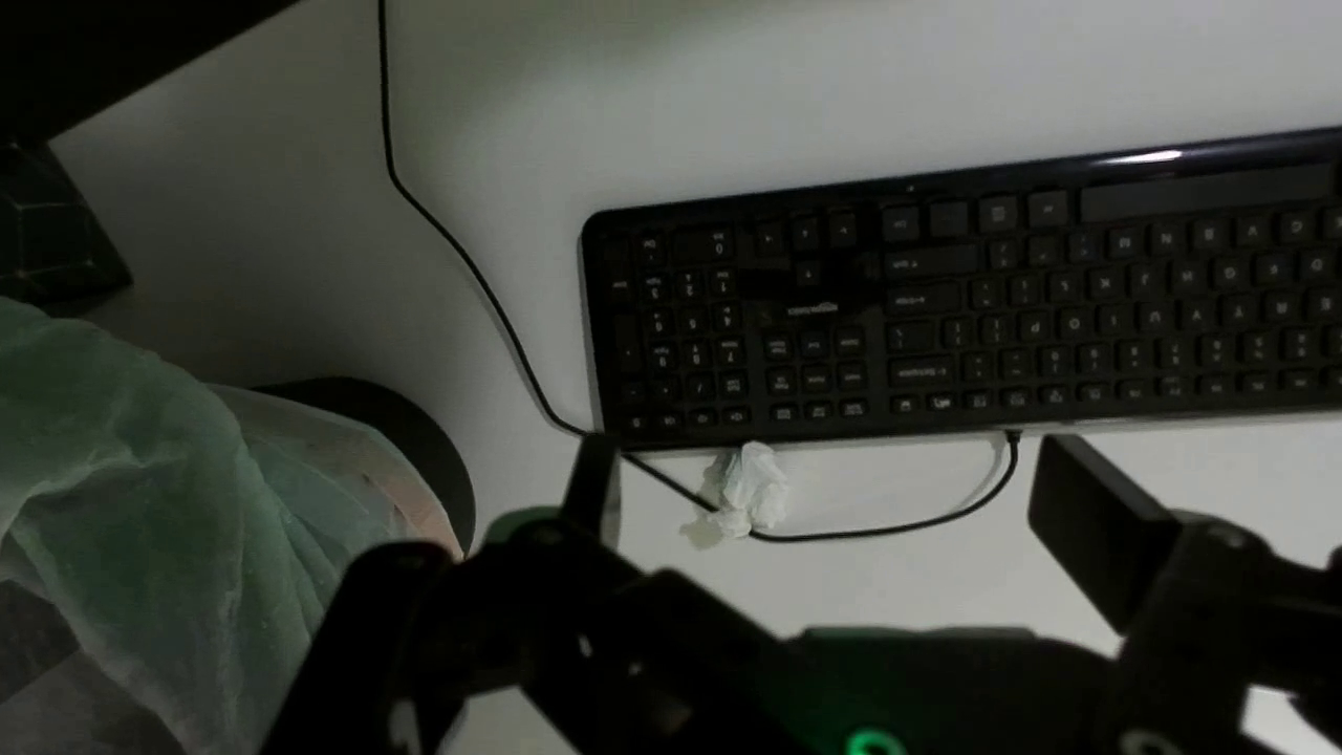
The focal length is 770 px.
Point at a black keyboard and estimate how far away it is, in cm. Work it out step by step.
Location: (1102, 286)
Opposite edges: (960, 171), (983, 428)
Size in the image = √((983 - 960)² + (428 - 171)²) = 258 px
Real size ≈ 13.4 cm
Distance from the camera = focal length × real size / size in the image = 770 × 13.4 / 258 = 40.0 cm
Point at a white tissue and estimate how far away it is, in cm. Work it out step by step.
Location: (757, 489)
Opposite edges: (740, 537), (769, 448)
Size in the image = √((769 - 740)² + (537 - 448)²) = 94 px
Real size ≈ 5.2 cm
Distance from the camera = focal length × real size / size in the image = 770 × 5.2 / 94 = 42.6 cm
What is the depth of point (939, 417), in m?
0.41
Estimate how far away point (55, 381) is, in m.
0.24
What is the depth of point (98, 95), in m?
0.45
